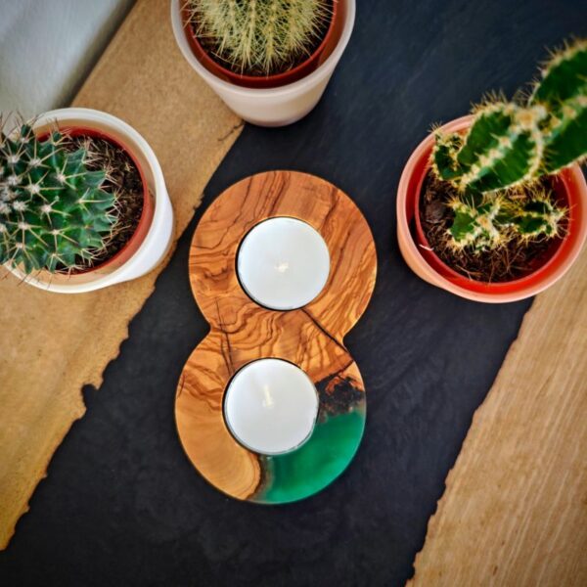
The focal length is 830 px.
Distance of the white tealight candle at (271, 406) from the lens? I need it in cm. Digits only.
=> 33.3
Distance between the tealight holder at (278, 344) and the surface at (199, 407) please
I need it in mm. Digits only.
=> 41
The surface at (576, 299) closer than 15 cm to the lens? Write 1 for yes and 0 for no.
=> 0
